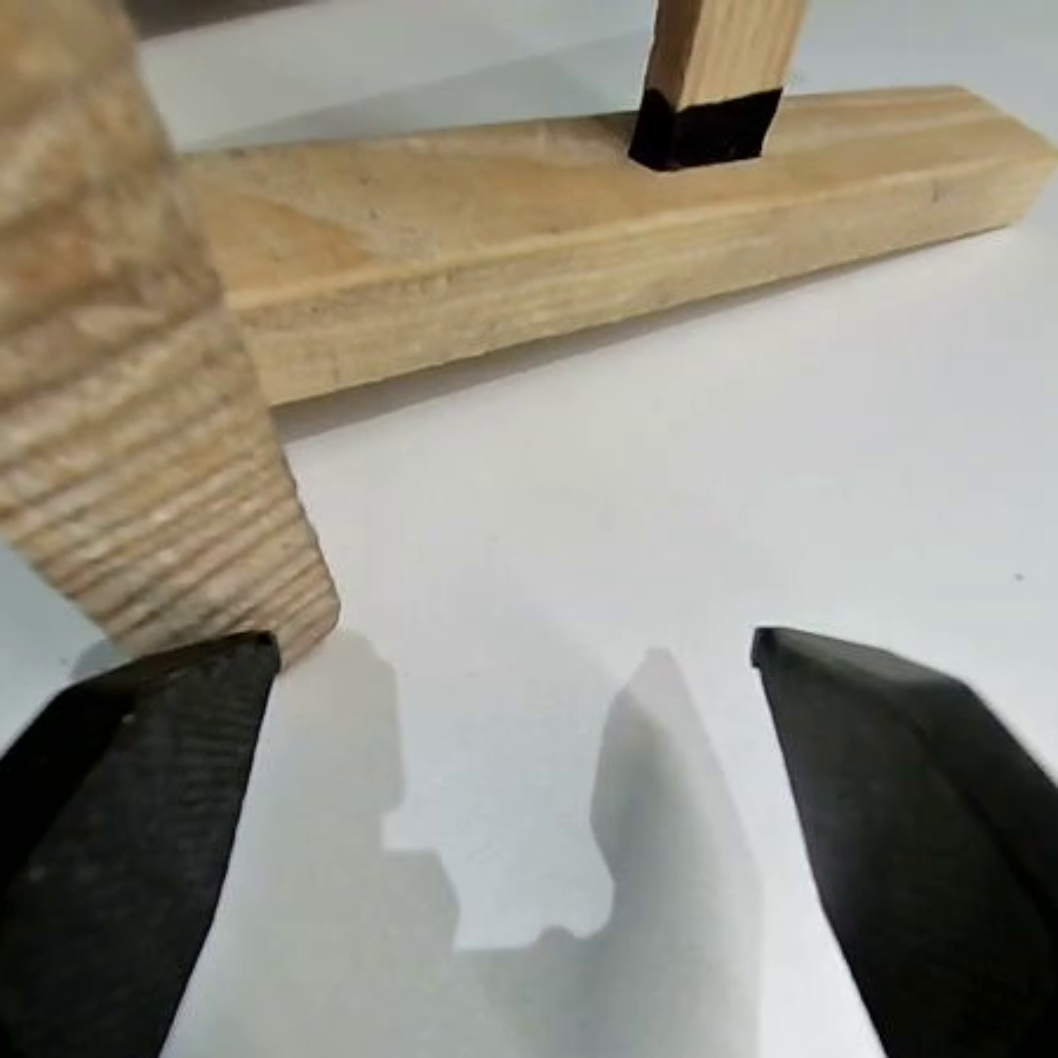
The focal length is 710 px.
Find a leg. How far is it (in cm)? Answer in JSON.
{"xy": [624, 201], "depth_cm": 13.4}
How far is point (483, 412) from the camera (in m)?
0.146
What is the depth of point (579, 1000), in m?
0.094
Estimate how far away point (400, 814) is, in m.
0.105
